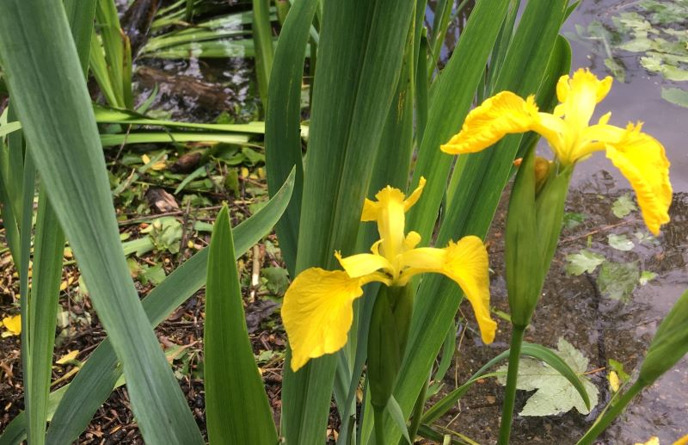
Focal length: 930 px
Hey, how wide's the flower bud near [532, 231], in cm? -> 2.4 centimetres.
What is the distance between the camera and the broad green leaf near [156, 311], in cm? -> 51.7 centimetres.
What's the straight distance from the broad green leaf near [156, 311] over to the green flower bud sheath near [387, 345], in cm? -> 14.9 centimetres.
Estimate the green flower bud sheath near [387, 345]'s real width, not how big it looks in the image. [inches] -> 0.7 inches.
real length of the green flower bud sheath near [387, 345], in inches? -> 2.9 inches.
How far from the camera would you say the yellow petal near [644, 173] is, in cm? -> 38.7 centimetres.
